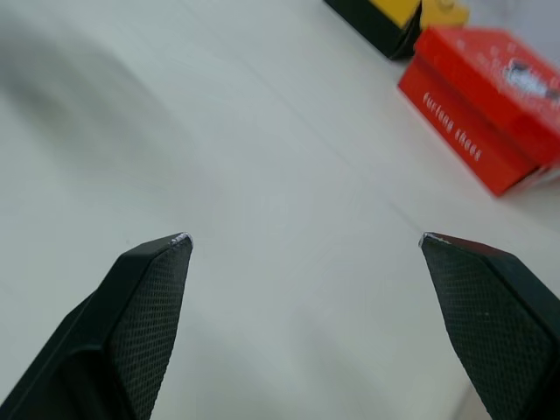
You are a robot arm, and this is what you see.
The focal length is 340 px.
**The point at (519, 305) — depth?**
The camera's distance to the point at (519, 305) comes out to 6.1 centimeters.

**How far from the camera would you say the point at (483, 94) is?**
The point at (483, 94) sits 39.0 centimeters from the camera.

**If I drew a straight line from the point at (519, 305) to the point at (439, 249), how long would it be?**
A string stretched from the point at (519, 305) to the point at (439, 249) would measure 3.0 centimeters.

